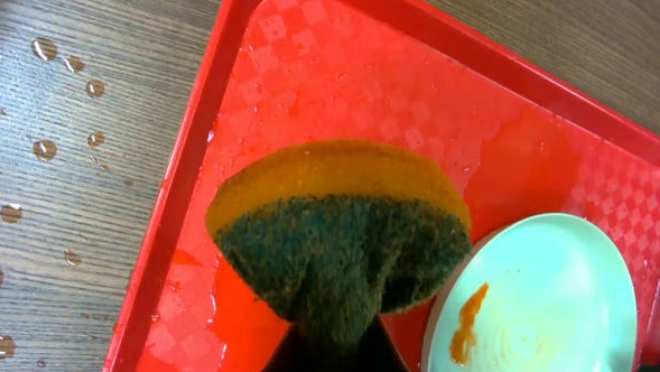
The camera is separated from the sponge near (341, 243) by 6.9 centimeters.
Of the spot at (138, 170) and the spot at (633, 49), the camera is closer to the spot at (138, 170).
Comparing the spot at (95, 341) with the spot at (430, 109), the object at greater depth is the spot at (430, 109).
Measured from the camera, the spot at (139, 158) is 17.5 centimeters away.
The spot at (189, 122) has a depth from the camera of 16.6 centimeters.
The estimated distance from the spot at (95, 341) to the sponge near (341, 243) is 16.4 centimeters.
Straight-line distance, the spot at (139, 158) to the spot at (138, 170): 0.6 centimeters.
